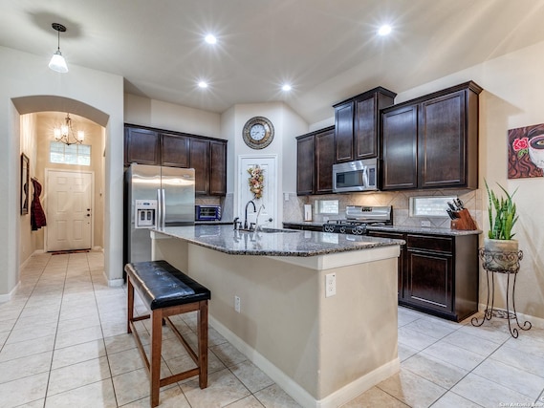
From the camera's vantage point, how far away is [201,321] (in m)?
1.86

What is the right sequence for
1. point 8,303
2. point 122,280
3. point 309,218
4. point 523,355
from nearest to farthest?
point 523,355
point 8,303
point 122,280
point 309,218

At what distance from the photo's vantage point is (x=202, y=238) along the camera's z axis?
2143 millimetres

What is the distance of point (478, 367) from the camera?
2.06 meters

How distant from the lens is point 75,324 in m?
2.85

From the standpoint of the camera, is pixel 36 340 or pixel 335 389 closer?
pixel 335 389

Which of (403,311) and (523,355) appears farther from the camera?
(403,311)

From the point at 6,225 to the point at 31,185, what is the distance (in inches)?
147

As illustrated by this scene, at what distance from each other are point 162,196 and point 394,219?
135 inches

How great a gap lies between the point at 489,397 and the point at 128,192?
181 inches

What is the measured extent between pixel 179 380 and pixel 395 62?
4082 mm

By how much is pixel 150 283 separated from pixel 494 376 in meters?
2.48

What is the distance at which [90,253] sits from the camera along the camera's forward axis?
23.4 feet

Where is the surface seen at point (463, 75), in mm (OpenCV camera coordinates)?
(2291, -1546, 3393)

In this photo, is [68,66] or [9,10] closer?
[9,10]

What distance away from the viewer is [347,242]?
1.92 metres

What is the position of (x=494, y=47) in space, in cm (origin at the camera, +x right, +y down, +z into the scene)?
(240, -169, 305)

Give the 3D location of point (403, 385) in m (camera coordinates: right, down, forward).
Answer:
(0.86, 1.19, 1.86)

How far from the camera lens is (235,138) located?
17.6 ft

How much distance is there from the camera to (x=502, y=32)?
2.88 meters

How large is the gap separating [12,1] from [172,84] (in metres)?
2.02

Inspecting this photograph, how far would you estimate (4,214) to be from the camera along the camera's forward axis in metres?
3.57

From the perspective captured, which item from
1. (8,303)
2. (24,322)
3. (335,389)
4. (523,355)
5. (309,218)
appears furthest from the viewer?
(309,218)
